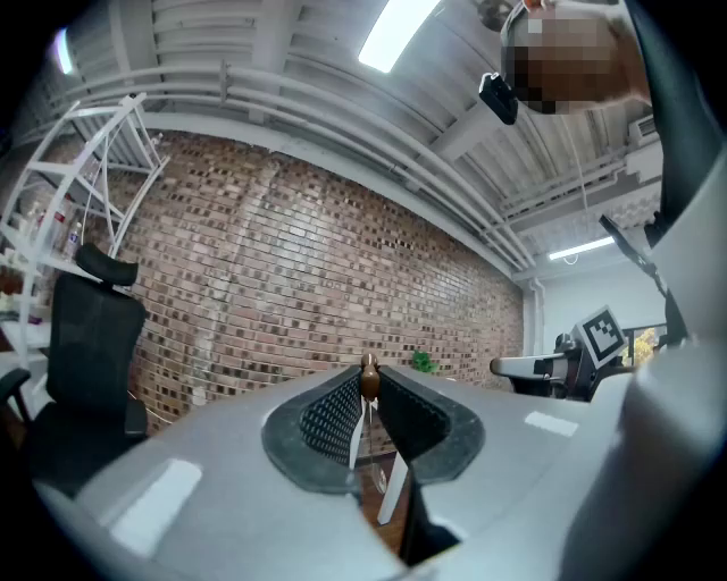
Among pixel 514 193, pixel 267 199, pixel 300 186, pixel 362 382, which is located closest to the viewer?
pixel 362 382

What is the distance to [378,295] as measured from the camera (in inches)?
51.90

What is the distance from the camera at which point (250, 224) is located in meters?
0.952

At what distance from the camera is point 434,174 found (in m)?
1.556

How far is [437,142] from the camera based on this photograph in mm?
1281

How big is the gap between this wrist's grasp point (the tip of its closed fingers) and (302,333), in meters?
1.025

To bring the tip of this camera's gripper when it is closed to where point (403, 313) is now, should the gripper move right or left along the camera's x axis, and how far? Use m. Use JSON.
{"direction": "right", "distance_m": 0.305}

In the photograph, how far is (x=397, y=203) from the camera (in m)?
1.580

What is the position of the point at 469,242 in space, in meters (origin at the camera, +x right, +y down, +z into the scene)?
(1.431, -0.630, 2.141)

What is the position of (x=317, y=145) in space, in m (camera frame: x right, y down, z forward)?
(-0.438, -1.270, 1.250)

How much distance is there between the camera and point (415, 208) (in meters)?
1.690

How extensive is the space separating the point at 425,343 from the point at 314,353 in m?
0.984

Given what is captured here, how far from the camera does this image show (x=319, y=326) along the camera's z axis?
1.079 meters

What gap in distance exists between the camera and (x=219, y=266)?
83.8 cm

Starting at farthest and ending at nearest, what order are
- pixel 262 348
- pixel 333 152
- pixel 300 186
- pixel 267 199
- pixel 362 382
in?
pixel 333 152, pixel 300 186, pixel 267 199, pixel 262 348, pixel 362 382

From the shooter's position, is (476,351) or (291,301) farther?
(476,351)

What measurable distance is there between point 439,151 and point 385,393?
6.027 feet

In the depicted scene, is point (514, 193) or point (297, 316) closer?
point (297, 316)

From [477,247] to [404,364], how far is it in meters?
2.005

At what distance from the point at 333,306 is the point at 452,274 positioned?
1.406m

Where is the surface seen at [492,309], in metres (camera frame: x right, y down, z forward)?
(1.877, 0.325, 2.224)

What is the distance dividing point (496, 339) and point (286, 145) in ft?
11.473

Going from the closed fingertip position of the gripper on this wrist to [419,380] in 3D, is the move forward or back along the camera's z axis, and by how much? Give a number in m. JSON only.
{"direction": "back", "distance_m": 0.024}

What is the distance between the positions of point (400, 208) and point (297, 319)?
1372mm

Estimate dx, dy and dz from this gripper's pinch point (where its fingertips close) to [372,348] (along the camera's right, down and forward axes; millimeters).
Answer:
(33, 401, 1115)

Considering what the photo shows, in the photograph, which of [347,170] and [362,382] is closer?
[362,382]

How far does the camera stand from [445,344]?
5.281 feet
